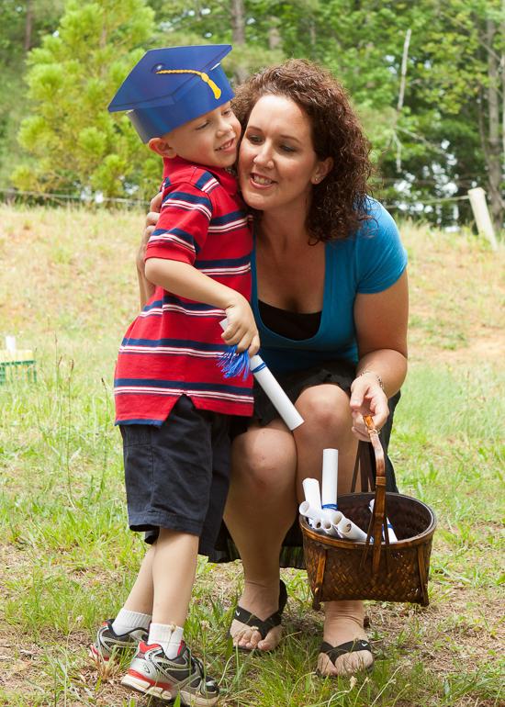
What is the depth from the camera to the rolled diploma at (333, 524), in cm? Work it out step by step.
Edge pixels: (332, 509), (332, 535)
Physical span across the line of sight ≈ 4.0 cm
Span in pixels = 535 - 509 = 26 px
Focal length ≈ 1610 px
Distance = focal length * physical span / span in pixels = 1610 * 4.0 / 26 = 247.7 cm
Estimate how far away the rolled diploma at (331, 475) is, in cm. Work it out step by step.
Edge pixels: (330, 448), (329, 508)
Physical span across the line of sight ≈ 9.6 cm
Span in pixels = sqrt((330 - 329)^2 + (508 - 448)^2) = 60 px
Distance = focal length * physical span / span in pixels = 1610 * 9.6 / 60 = 257.6 cm
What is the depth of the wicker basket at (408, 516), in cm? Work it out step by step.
Edge pixels: (367, 416), (367, 599)
Physical span across the line of sight ≈ 27.8 cm
Span in pixels = 599 - 416 = 183 px
Distance = focal length * physical span / span in pixels = 1610 * 27.8 / 183 = 244.6 cm
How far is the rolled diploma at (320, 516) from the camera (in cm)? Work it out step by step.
Edge pixels: (299, 507), (340, 521)
Physical span across the line of sight ≈ 6.7 cm
Span in pixels = sqrt((340 - 299)^2 + (521 - 507)^2) = 43 px
Distance = focal length * physical span / span in pixels = 1610 * 6.7 / 43 = 250.9 cm
